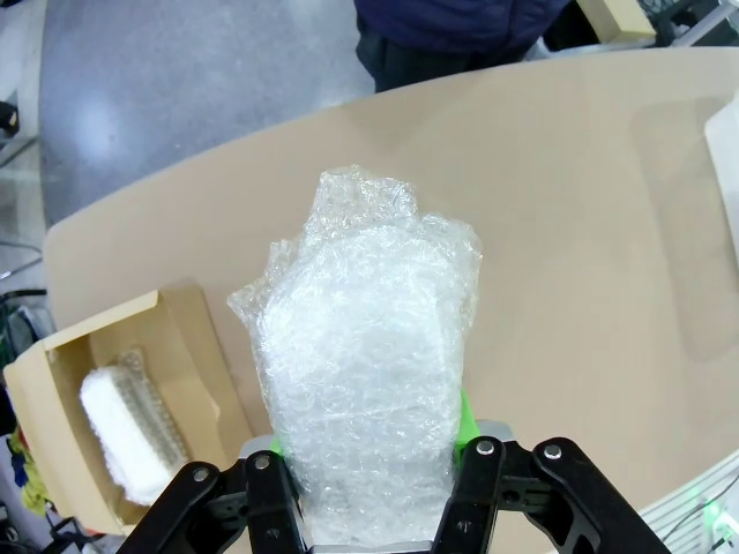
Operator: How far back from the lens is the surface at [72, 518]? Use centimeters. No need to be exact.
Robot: 129
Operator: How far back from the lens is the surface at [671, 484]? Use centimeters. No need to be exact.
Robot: 43
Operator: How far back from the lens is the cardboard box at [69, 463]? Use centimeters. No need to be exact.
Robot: 38
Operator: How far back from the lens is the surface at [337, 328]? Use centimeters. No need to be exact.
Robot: 10
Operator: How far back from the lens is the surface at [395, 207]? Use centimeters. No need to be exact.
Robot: 15
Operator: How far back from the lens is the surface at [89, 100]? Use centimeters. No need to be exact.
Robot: 137
